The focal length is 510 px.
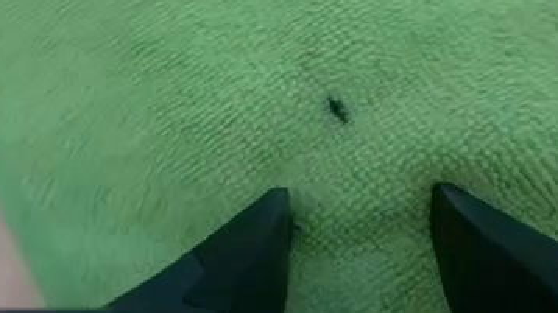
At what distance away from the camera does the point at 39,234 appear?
113 millimetres

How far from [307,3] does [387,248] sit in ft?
0.189

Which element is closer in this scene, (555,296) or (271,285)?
(555,296)

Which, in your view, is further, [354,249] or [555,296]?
[354,249]

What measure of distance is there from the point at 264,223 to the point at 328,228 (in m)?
0.022

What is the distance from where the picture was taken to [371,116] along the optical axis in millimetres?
107

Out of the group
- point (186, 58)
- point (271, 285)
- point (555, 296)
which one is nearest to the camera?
point (555, 296)

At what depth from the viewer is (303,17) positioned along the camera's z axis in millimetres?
114

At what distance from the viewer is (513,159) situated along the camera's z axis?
3.91 inches

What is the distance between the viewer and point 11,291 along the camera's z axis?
11.1 centimetres

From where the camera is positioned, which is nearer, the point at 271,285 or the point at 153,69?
the point at 271,285

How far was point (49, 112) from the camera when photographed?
0.118 metres

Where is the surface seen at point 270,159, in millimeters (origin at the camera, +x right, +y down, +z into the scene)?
(-2, 1, 109)

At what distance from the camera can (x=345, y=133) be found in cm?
10.7

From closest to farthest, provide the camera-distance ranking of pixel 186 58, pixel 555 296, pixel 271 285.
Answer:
1. pixel 555 296
2. pixel 271 285
3. pixel 186 58

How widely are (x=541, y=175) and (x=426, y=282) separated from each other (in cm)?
3.2

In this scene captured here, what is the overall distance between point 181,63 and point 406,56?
0.167 feet

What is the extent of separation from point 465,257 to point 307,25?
61mm

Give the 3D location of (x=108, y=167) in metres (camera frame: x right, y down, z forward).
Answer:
(-0.037, 0.002, 0.114)

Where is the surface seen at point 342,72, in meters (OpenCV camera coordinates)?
(0.014, -0.019, 0.110)

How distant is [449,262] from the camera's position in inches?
3.65

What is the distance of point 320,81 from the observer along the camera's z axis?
111 mm
